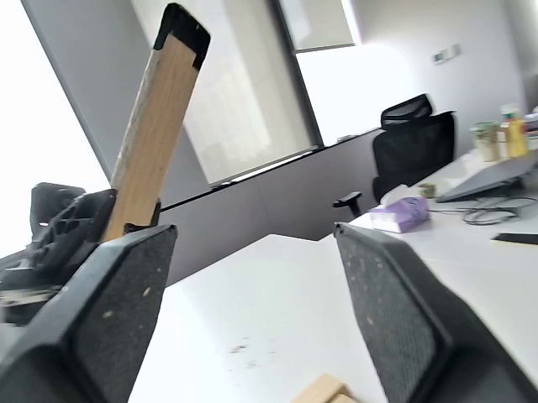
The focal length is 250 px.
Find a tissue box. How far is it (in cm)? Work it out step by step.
Pixel: (406, 213)
Edges: (395, 201), (405, 231)
Span in the image = sqrt((405 - 395)**2 + (231 - 201)**2) = 32 px
True span ~ 8.3 cm
Distance = focal length * true span / span in the image = 250 * 8.3 / 32 = 64.8 cm
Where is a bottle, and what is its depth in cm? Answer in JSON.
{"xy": [513, 126], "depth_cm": 85.5}
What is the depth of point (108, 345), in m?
0.062
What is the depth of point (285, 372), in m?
0.372
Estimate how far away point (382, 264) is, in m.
0.067
